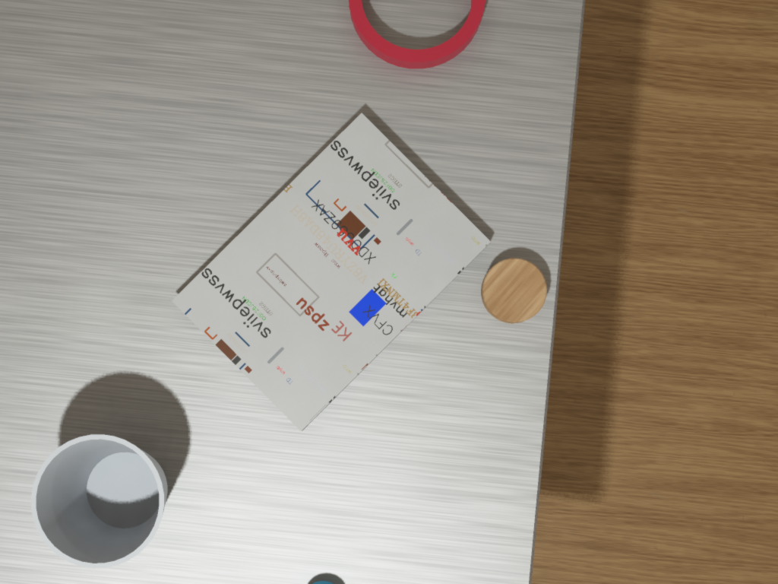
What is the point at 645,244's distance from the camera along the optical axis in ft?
5.86

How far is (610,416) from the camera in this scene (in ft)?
5.82

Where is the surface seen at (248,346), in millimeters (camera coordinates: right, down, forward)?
(-95, 37, 1104)

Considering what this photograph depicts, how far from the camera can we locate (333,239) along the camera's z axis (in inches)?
43.62

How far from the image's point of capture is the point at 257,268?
43.58 inches

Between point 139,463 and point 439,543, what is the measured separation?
0.694 feet

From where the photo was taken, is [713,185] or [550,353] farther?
[713,185]

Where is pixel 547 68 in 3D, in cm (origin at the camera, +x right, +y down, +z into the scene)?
(11.0, -15.5, 113.3)

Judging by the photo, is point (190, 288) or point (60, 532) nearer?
point (60, 532)

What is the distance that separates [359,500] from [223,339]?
0.14m

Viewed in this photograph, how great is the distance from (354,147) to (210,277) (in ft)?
0.43

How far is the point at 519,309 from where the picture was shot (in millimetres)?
1103

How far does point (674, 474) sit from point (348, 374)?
76.1 centimetres

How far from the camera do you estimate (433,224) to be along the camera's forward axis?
43.65 inches

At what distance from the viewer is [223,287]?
1106 millimetres

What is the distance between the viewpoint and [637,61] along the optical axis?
1796 millimetres

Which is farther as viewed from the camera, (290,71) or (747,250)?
(747,250)

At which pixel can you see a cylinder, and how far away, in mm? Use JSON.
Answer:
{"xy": [513, 290], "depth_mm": 1103}
